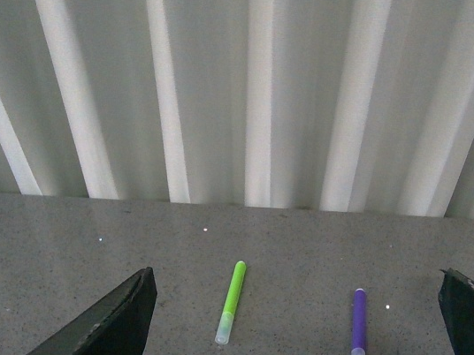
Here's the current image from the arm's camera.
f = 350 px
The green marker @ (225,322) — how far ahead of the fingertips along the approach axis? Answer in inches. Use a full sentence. To be level with the green marker @ (225,322), the gripper must still advance 8.8 in.
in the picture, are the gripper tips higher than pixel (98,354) Yes.
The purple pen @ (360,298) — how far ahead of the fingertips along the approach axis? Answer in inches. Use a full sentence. To be level with the purple pen @ (360,298), the gripper must still advance 10.6 in.
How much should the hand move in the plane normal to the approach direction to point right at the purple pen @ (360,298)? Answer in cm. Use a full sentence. The in-plane displacement from the gripper axis to the purple pen @ (360,298) amounts to 12.2 cm to the right and 26.9 cm down.
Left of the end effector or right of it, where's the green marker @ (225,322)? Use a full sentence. Relative to the end effector, the green marker @ (225,322) falls on the left.
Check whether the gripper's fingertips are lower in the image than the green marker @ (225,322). No.
